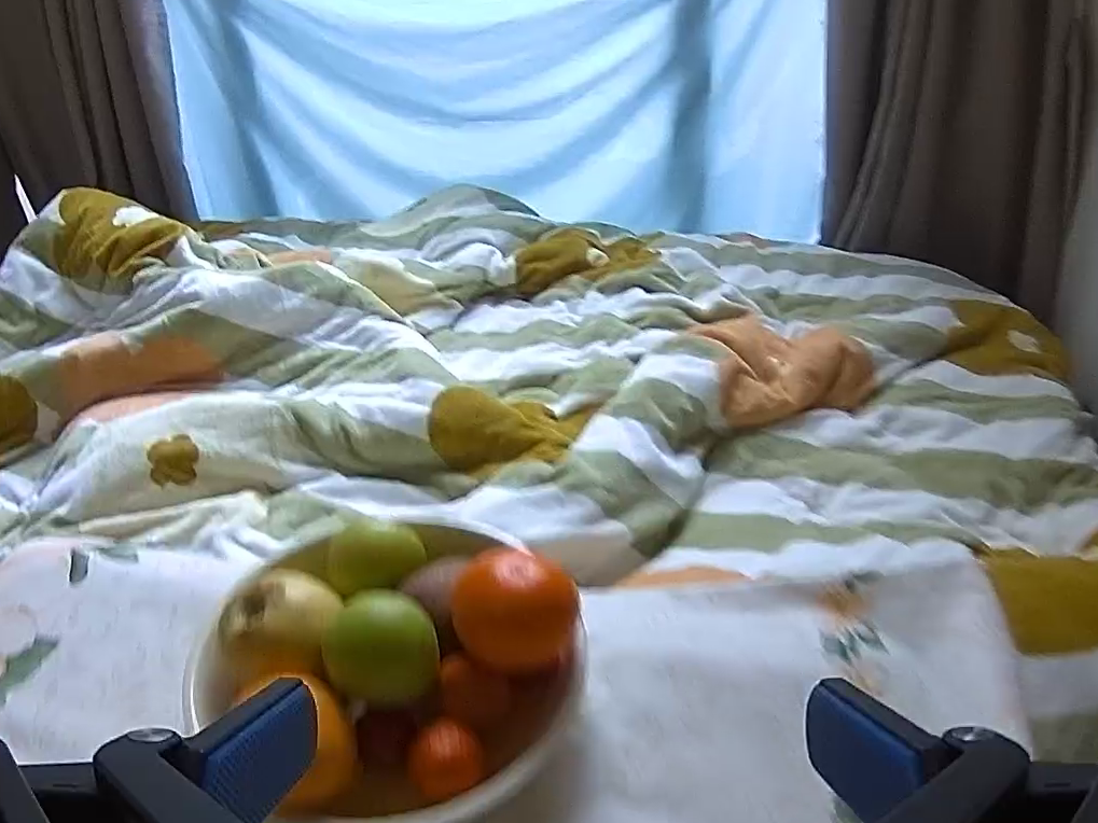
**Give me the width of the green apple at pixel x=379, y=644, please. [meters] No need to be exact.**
Roughly 0.05 meters

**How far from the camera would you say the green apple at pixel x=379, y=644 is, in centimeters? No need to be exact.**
Roughly 33 centimeters

